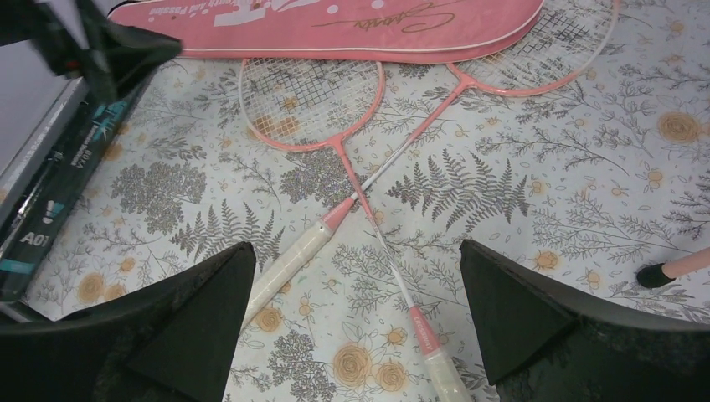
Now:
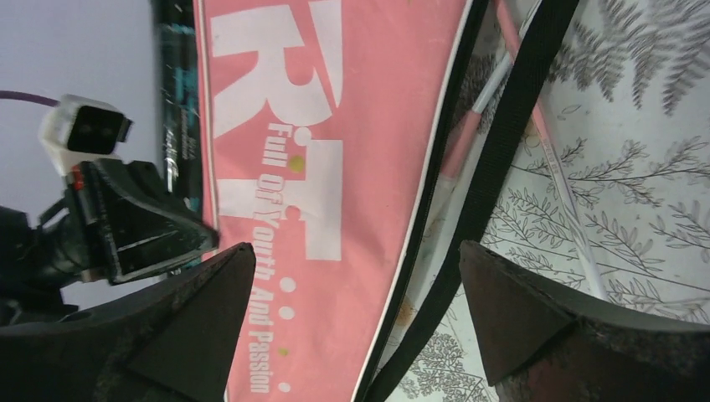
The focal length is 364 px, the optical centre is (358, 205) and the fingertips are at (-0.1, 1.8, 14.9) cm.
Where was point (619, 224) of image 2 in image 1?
[410, 267]
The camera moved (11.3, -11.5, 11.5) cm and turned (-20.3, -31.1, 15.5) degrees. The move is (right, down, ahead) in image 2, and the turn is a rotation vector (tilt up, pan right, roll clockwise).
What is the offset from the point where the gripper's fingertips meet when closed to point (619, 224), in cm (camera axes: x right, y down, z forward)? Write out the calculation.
Same point in image 1: (410, 267)
Lens distortion: small
With the camera's turn undone = (410, 267) rotated by (20.3, 31.1, -15.5) degrees = (658, 79)
Disparity in y = 79 − 224 = -145 px
Pixels from centre = 79 − 205 = -126 px
Depth = (focal length × move down − pixels from centre × move ahead) ÷ disparity = (364 × (-11.5) − (-126) × 11.5) ÷ (-145) = (-4186 − (-1449)) ÷ (-145) = -2737 ÷ (-145) = 18.9 cm
Right of the camera = (x − centre x) × depth ÷ focal length = (619 − 358) × 18.9 ÷ 364 = 13.6 cm
Down from the camera = (y − centre y) × depth ÷ focal length = (224 − 205) × 18.9 ÷ 364 = 1.0 cm
From the fingertips = (right, down, depth) − fingertips = (13.6, 1.0, 18.9) − (-0.1, 1.8, 14.9) = (13.7, -0.8, 4.0) cm
Between the fingers? no
